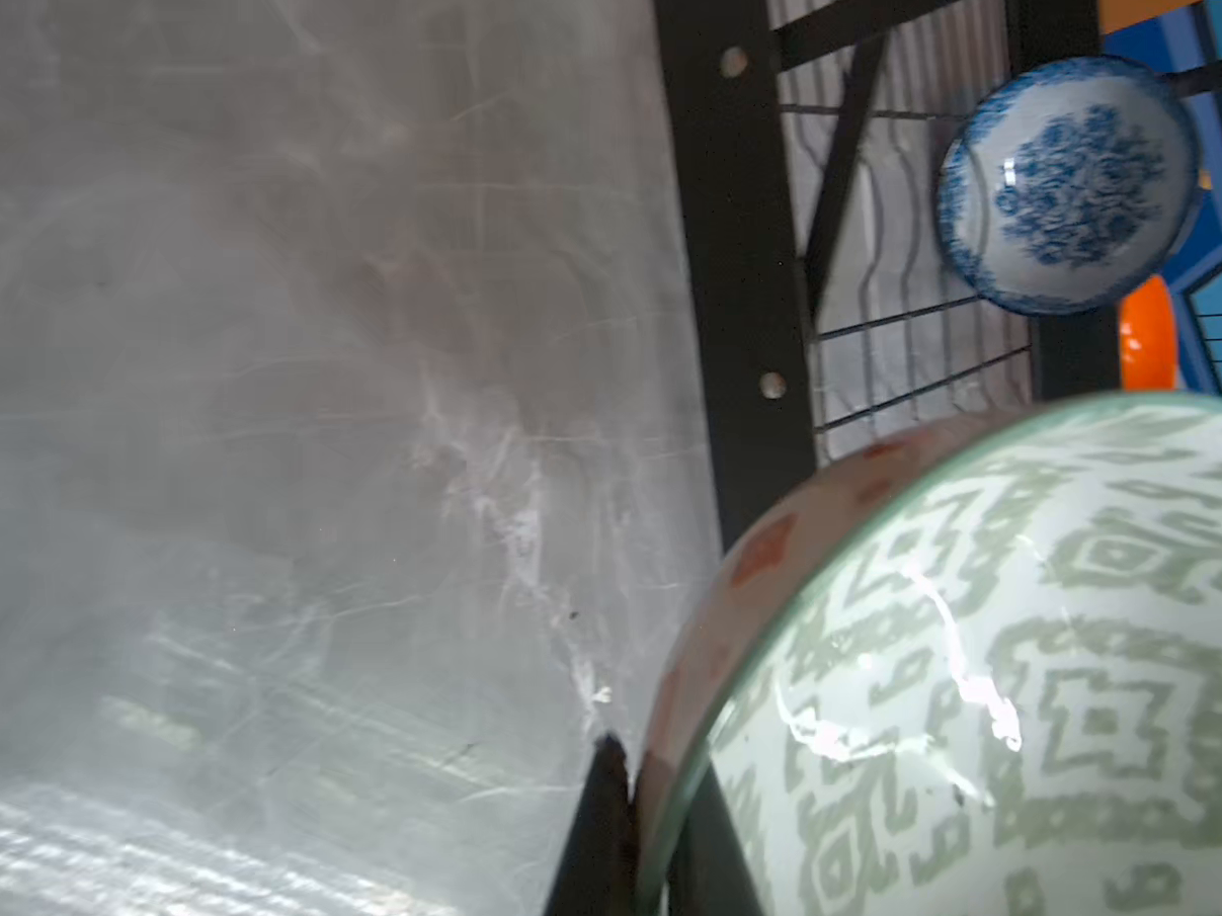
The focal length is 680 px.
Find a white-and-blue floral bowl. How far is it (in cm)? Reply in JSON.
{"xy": [1064, 198], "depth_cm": 37.6}
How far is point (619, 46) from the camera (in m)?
0.256
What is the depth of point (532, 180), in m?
0.234
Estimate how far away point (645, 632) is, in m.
0.265
